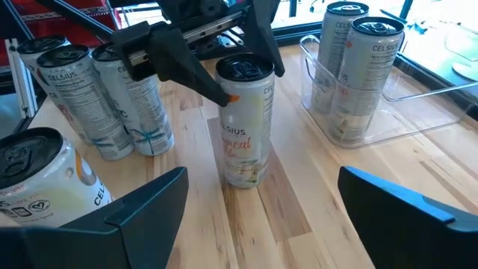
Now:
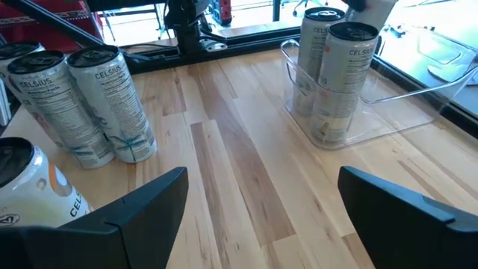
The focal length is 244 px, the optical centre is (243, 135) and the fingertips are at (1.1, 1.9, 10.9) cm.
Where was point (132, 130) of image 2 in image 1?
[151, 123]
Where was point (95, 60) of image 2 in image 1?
[118, 55]
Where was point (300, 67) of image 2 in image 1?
[320, 63]
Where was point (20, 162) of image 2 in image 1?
[50, 151]
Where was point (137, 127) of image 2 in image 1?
[156, 121]
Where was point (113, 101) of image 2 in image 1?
[134, 95]
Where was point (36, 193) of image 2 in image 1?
[65, 181]
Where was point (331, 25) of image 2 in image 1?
[355, 19]
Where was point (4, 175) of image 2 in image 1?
[36, 163]
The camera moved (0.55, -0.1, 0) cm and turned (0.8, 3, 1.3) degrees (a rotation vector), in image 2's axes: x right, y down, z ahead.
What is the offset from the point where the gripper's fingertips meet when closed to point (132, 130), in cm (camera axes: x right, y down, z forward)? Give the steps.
Match in image 1: (151, 123)
Lens distortion: small
With the camera's turn undone = (151, 123) rotated by (-0.8, -3, -1.3) degrees = (136, 128)
Shift in x = 136 - 132 = 4 px, too small to triangulate
Depth by eye ~ 31.7 cm
Right of the camera = (x - centre x) * depth / focal length = (132 - 243) * 31.7 / 244 = -14.4 cm
Down from the camera = (y - centre y) * depth / focal length = (130 - 135) * 31.7 / 244 = -0.6 cm
Offset = (right, down, depth) - fingertips = (-14.4, -0.6, 31.7) - (1.1, 1.9, 10.9) = (-15.5, -2.5, 20.8) cm
Between the fingers? no
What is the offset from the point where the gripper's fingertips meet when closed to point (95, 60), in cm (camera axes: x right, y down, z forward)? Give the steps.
Match in image 1: (118, 55)
Lens distortion: small
With the camera's turn undone = (118, 55) rotated by (-0.8, -3, -1.3) degrees = (100, 60)
Shift in x = 100 - 95 = 5 px, too small to triangulate
Depth by eye ~ 26.0 cm
Right of the camera = (x - centre x) * depth / focal length = (95 - 243) * 26.0 / 244 = -15.8 cm
Down from the camera = (y - centre y) * depth / focal length = (60 - 135) * 26.0 / 244 = -8.0 cm
Offset = (right, down, depth) - fingertips = (-15.8, -8.0, 26.0) - (1.1, 1.9, 10.9) = (-16.9, -9.9, 15.1) cm
Between the fingers? no
